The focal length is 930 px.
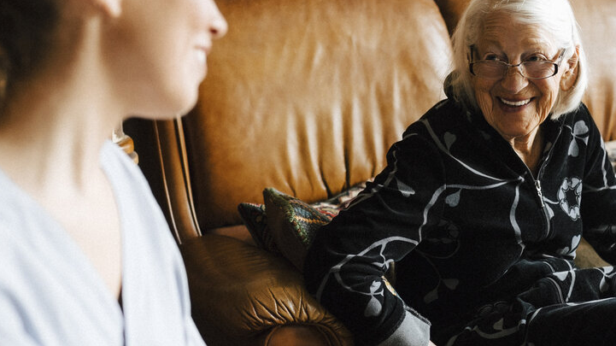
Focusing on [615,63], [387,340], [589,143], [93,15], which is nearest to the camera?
[93,15]

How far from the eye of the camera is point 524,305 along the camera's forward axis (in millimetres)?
1689

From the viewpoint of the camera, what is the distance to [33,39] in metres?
0.78

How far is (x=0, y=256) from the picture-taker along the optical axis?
0.71 m

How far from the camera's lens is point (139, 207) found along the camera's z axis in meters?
0.96

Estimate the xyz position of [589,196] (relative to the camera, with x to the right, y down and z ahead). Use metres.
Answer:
(0.59, 0.05, 1.92)

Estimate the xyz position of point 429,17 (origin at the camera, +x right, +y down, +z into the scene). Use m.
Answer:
(0.32, -0.41, 2.47)

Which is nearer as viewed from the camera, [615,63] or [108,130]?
[108,130]

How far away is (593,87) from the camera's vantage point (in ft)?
8.65

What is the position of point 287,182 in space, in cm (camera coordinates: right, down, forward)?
(-5, 2, 222)

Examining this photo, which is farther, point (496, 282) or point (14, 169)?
point (496, 282)

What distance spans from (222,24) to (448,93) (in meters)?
1.04

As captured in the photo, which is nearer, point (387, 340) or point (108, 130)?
point (108, 130)

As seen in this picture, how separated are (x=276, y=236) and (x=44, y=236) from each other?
1.10 meters

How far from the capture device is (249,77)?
2.22 m

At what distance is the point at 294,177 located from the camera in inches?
88.0

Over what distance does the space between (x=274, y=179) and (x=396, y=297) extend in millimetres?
658

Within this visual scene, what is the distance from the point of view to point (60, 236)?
0.77 meters

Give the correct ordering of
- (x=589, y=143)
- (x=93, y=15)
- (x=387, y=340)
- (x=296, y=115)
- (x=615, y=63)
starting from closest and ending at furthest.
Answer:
(x=93, y=15) < (x=387, y=340) < (x=589, y=143) < (x=296, y=115) < (x=615, y=63)

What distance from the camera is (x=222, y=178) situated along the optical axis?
2.17 m

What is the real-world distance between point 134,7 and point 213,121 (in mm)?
1394

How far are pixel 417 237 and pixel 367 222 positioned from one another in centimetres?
10

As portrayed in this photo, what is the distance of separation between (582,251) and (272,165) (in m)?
0.77
